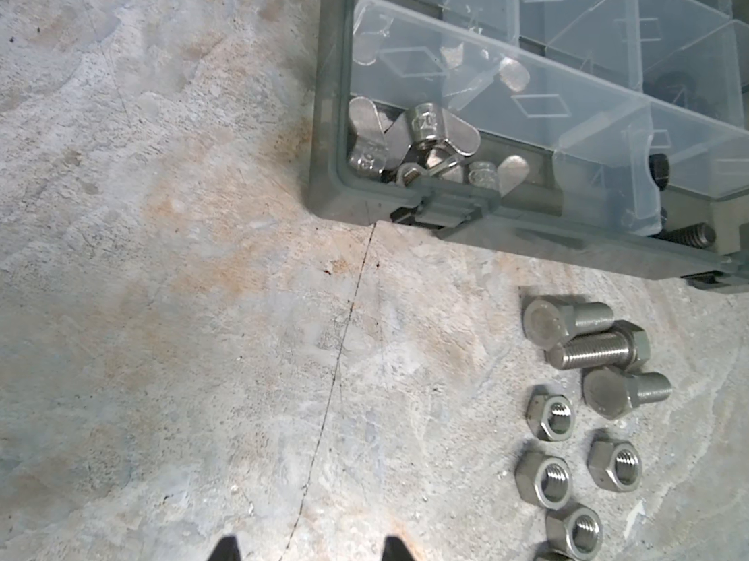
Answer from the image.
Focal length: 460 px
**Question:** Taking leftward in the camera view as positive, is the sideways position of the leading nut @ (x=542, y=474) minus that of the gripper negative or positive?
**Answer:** Negative.

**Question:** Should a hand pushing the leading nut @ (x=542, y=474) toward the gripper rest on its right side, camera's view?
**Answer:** Yes.

